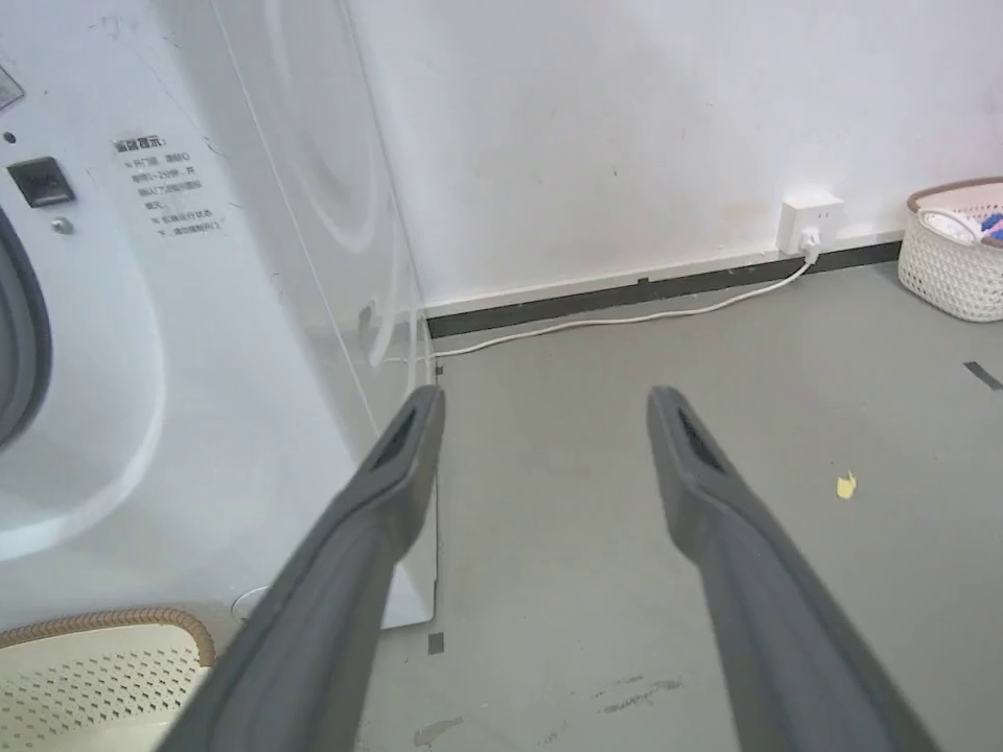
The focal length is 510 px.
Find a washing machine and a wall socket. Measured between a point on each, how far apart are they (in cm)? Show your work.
Washing machine: pixel (150, 348), depth ≈ 29.5 cm
Wall socket: pixel (814, 210), depth ≈ 85.5 cm
Offset across the image ≈ 75.0 cm
Depth offset = 85.5 - 29.5 = 56.0 cm
Straight-line distance = sqrt(offset across the image^2 + depth offset^2) = sqrt(75.0^2 + 56.0^2) = 93.6 cm
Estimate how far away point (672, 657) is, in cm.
49.2
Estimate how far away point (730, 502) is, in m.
0.081
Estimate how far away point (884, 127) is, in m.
0.809
